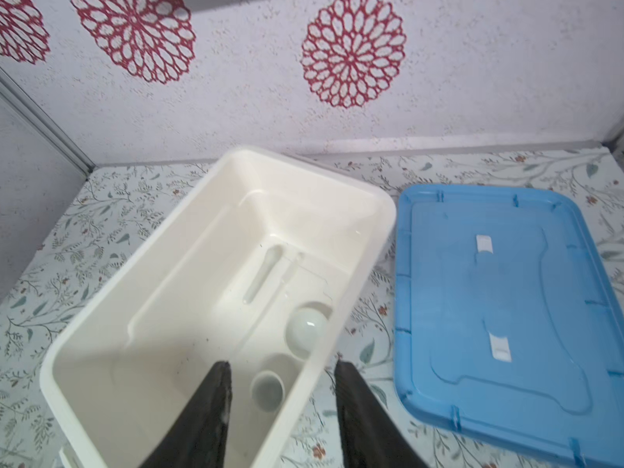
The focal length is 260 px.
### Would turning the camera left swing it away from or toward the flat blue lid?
Away from

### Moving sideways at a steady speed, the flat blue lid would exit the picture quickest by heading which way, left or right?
Right

